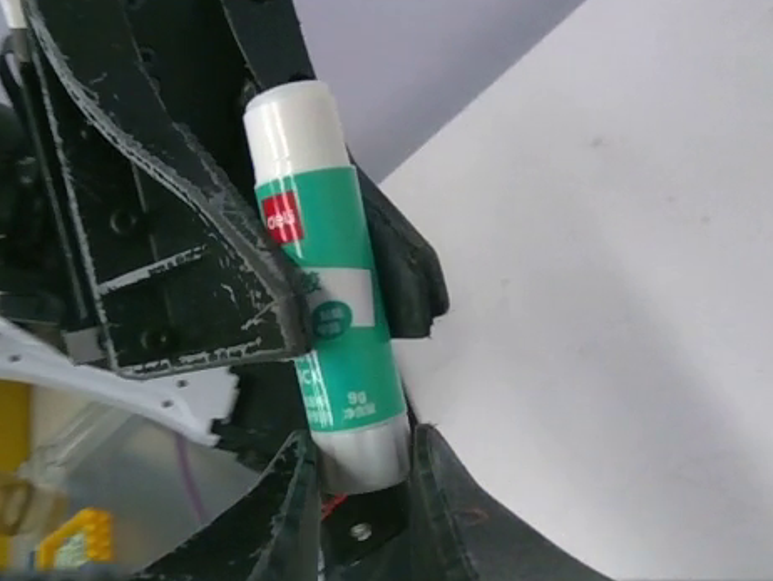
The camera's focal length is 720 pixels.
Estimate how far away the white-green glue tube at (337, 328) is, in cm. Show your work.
Physical size: about 7.7 cm
Edges: (284, 86), (374, 490)
Size in pixels = sqrt((374 - 284)^2 + (490 - 86)^2) = 414 px
Distance = focal length * physical size / size in pixels = 720 * 7.7 / 414 = 13.4 cm
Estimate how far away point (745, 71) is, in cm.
55.7
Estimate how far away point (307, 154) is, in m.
0.14
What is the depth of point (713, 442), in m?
0.47
